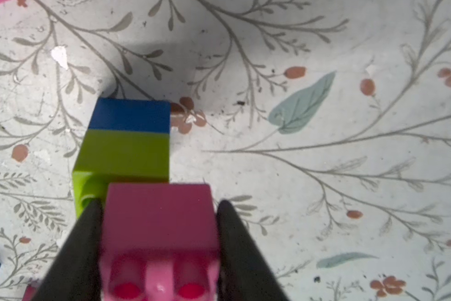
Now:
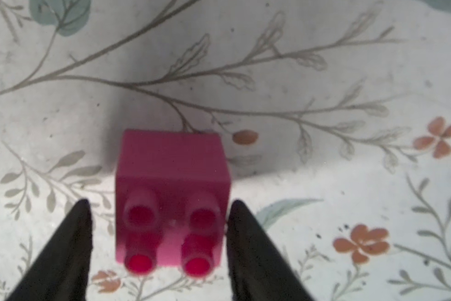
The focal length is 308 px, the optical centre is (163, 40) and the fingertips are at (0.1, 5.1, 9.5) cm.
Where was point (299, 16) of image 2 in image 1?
[422, 162]
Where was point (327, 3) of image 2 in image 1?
[442, 160]
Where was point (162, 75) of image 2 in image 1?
[326, 169]
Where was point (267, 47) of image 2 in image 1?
[396, 172]
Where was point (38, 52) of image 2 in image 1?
[259, 137]
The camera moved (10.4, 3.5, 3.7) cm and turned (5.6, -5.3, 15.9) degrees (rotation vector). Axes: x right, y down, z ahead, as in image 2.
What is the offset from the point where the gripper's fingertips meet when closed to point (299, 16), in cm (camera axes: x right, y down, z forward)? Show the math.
Match in image 1: (422, 162)
Lens distortion: small
With the camera's turn undone = (422, 162) rotated by (-5.6, 5.3, -15.9) degrees = (518, 120)
Parallax in x = 518 - 299 = 219 px
Pixels from centre = 518 - 163 = 355 px
Depth = (focal length * move right - pixels from centre * move ahead) / parallax = (308 * 10.4 - 355 * 3.7) / 219 = (3203.2 - 1313.5) / 219 = 1889.7 / 219 = 8.6 cm
Right of the camera = (x - centre x) * depth / focal length = (299 - 163) * 8.6 / 308 = 3.8 cm
Down from the camera = (y - centre y) * depth / focal length = (16 - 40) * 8.6 / 308 = -0.7 cm
From the fingertips = (right, down, depth) - fingertips = (3.8, -0.7, 8.6) - (0.1, 5.1, 9.5) = (3.7, -5.8, -0.9) cm
Would closing now pinch that exact spot? no
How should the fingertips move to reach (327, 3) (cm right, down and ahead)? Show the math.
Match in image 1: (442, 160)
Lens distortion: small
With the camera's turn undone = (442, 160) rotated by (-5.6, 5.3, -15.9) degrees = (541, 112)
Parallax in x = 541 - 327 = 214 px
Pixels from centre = 541 - 163 = 378 px
Depth = (focal length * move right - pixels from centre * move ahead) / parallax = (308 * 10.4 - 378 * 3.7) / 214 = (3203.2 - 1398.6) / 214 = 1804.6 / 214 = 8.4 cm
Right of the camera = (x - centre x) * depth / focal length = (327 - 163) * 8.4 / 308 = 4.5 cm
Down from the camera = (y - centre y) * depth / focal length = (3 - 40) * 8.4 / 308 = -1.0 cm
From the fingertips = (right, down, depth) - fingertips = (4.5, -1.0, 8.4) - (0.1, 5.1, 9.5) = (4.4, -6.1, -1.1) cm
Would closing now pinch that exact spot? no
